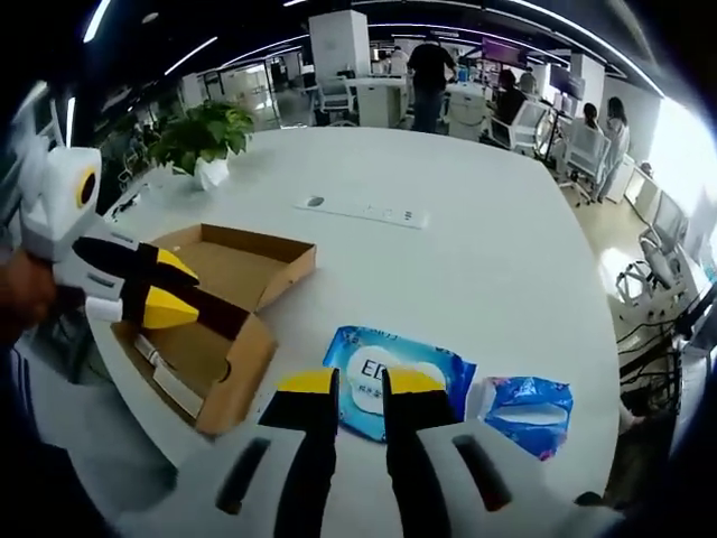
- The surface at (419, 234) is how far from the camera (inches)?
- Approximately 17.0 inches.
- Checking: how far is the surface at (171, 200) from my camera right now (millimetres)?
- Roughly 676 millimetres from the viewpoint.
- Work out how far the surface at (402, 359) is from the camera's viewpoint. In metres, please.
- About 0.244 metres.
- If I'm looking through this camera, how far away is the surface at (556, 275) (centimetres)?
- Around 34.1 centimetres.
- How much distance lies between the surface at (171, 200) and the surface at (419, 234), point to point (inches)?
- Close to 35.2 inches.
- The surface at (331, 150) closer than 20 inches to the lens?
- No
